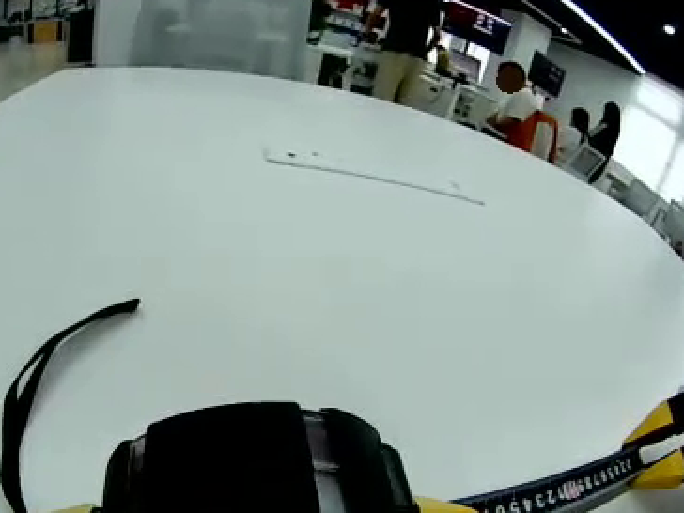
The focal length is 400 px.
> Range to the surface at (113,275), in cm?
21.2 cm.
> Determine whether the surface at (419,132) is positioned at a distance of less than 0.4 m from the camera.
No.
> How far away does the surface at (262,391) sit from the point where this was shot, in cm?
17.6 cm.
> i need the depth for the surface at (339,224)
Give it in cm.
32.2 cm.
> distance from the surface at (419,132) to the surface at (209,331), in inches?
22.4 in.
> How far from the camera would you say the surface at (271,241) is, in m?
0.278 m.
